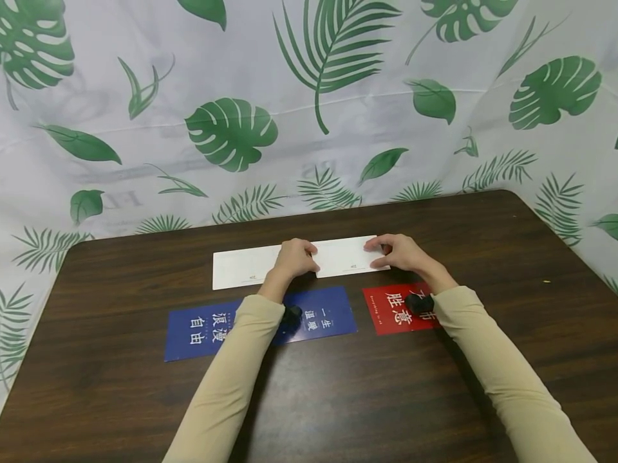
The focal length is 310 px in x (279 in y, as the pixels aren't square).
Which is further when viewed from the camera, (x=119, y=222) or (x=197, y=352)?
(x=119, y=222)

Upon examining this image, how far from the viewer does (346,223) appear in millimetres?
698

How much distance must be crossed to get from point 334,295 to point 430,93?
0.423 m

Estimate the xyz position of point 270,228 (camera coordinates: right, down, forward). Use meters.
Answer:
(-0.085, -0.007, 0.681)

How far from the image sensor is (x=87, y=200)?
0.573 meters

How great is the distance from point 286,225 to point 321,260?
13.6 cm

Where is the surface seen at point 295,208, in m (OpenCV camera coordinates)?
(-0.031, -0.058, 0.695)

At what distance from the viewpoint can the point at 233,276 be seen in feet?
1.908

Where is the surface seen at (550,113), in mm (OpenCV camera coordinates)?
(471, -255, 625)

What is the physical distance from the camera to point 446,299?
1.532ft

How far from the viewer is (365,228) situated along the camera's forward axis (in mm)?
681

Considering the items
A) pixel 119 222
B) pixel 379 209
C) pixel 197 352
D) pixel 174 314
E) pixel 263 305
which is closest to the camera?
pixel 263 305

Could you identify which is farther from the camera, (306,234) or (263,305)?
(306,234)

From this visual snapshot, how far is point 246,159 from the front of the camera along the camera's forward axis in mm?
553

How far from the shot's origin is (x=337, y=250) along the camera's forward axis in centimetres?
62.5

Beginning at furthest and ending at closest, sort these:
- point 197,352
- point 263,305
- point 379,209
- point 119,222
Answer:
point 379,209 > point 119,222 > point 197,352 > point 263,305

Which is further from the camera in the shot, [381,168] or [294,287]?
[381,168]

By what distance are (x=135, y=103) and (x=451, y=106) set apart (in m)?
0.521

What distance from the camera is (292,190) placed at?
661mm

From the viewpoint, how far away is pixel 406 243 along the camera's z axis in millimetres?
553

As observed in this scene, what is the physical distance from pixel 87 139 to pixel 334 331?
1.723 ft

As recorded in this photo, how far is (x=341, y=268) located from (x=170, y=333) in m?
0.328

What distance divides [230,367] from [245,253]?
28.1cm
